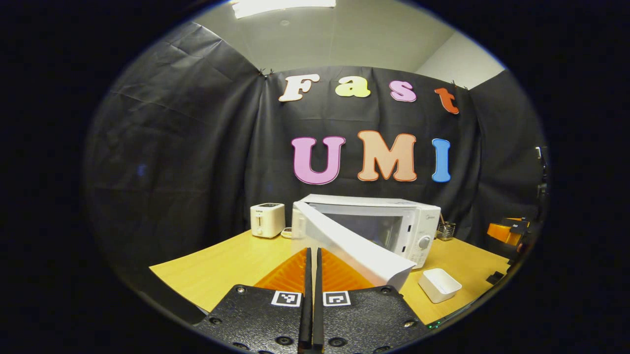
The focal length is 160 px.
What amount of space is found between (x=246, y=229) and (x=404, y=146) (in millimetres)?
1105

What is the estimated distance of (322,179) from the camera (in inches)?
32.85

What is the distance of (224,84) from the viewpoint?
65.0 centimetres

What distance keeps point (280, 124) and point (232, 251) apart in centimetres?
85.7

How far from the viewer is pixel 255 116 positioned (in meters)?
0.98

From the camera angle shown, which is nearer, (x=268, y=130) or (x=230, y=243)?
(x=230, y=243)

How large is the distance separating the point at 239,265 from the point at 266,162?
69.4cm

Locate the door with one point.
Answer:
(354, 248)

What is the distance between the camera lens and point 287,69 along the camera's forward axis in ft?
3.48

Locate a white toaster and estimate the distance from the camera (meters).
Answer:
(267,220), 0.654 meters

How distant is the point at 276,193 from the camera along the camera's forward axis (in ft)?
2.97

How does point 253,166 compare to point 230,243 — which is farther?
point 253,166

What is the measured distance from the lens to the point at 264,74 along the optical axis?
1.06 meters

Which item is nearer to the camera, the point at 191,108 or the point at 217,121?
the point at 191,108

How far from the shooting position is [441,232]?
0.59 m

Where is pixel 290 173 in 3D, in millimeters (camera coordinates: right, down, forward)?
(-138, -36, 902)

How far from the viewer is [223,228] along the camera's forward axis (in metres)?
0.72

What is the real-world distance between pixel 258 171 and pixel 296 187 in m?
0.27

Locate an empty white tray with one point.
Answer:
[439, 284]

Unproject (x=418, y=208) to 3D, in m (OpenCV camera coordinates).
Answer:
(0.274, 0.088, 0.342)
